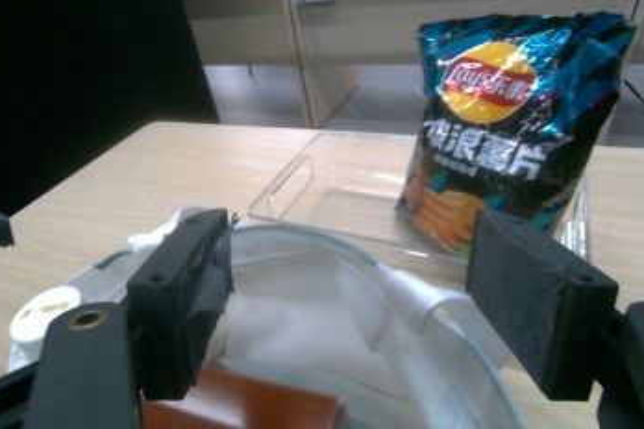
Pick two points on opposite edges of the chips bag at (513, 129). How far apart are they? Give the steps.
True size ~ 11.6 cm
Edge pixels: (422, 119), (594, 139)
Apparent size = sqrt((594 - 422)**2 + (139 - 119)**2) = 173 px
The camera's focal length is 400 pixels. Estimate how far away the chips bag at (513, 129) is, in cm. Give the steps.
Depth = focal length * true size / apparent size = 400 * 11.6 / 173 = 26.8 cm
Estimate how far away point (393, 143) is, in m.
0.554
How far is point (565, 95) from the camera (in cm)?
25.6
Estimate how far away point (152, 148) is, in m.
0.669
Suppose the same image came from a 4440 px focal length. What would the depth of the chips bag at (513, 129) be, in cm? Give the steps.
Depth = focal length * true size / apparent size = 4440 * 11.6 / 173 = 297.7 cm
